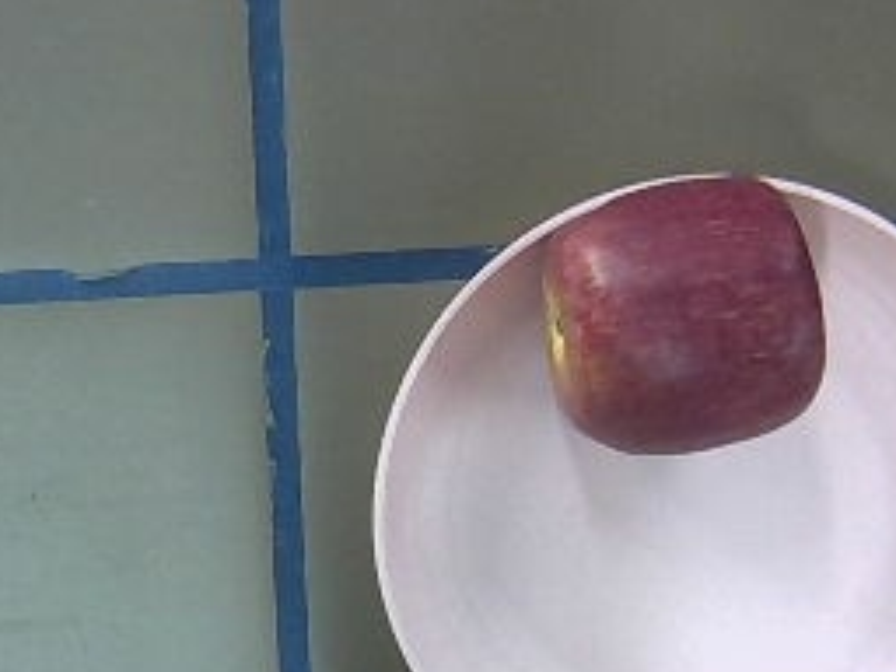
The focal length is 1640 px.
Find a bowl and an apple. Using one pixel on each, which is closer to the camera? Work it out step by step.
Bowl: pixel (694, 645), depth: about 51.6 cm
Apple: pixel (680, 288), depth: about 42.5 cm
Depths: 42.5 < 51.6
Closer to the camera: apple
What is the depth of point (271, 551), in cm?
51.3
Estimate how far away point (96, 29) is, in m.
0.486
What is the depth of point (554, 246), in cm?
45.2
